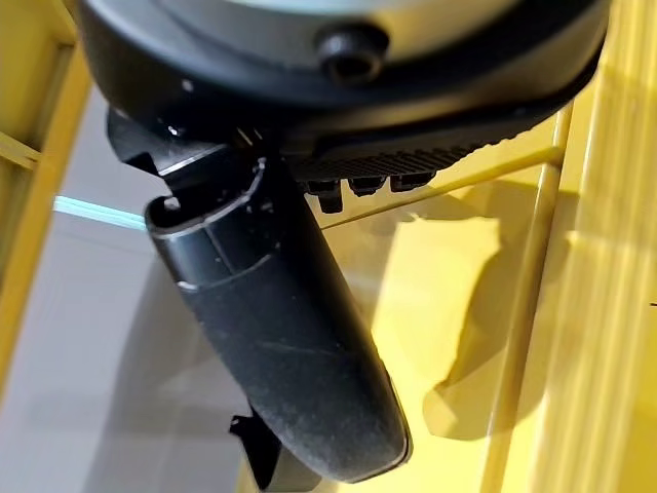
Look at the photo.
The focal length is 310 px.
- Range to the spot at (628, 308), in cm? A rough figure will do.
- 11cm.
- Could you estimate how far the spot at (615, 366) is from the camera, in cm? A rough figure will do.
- 11cm.
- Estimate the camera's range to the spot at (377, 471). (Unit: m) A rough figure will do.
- 0.09m.
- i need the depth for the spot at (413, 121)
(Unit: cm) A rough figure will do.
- 6cm.
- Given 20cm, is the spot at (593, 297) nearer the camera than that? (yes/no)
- Yes.
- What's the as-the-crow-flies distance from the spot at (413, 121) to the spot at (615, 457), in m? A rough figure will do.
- 0.14m.
